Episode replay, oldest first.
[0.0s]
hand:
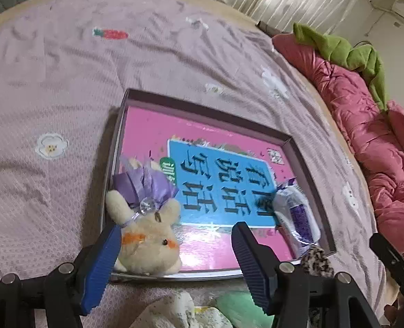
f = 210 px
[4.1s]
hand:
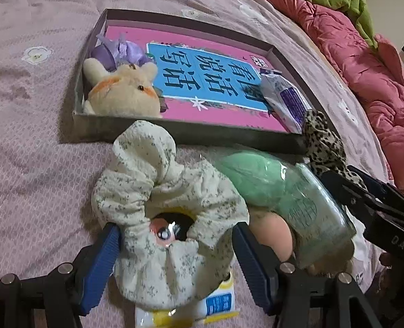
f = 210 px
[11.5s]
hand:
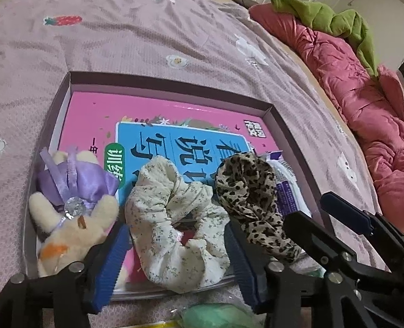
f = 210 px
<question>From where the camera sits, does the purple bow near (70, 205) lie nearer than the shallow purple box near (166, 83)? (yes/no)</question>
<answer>yes</answer>
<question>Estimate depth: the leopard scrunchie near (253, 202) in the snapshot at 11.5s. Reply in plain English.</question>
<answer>Close to 199 mm.</answer>
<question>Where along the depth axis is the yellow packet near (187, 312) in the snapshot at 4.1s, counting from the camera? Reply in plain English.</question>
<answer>It's roughly 106 mm from the lens.</answer>
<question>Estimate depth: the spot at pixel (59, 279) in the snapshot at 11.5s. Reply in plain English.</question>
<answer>I'd say 58 mm.</answer>
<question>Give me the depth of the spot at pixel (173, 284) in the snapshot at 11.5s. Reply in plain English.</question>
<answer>Approximately 116 mm.</answer>
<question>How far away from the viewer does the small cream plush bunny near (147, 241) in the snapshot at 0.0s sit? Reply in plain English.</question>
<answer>143 mm.</answer>
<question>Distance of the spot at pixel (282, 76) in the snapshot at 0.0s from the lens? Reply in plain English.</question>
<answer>About 618 mm.</answer>
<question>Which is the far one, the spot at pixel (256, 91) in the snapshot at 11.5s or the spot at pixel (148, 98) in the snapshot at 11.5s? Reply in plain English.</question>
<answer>Looks like the spot at pixel (256, 91) in the snapshot at 11.5s.</answer>
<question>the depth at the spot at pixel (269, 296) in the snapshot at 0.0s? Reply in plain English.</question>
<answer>It's roughly 65 mm from the lens.</answer>
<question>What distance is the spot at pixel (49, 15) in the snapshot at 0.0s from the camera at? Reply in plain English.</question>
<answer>Roughly 293 mm.</answer>
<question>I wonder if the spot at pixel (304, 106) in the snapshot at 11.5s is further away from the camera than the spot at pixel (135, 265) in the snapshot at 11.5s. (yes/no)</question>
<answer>yes</answer>
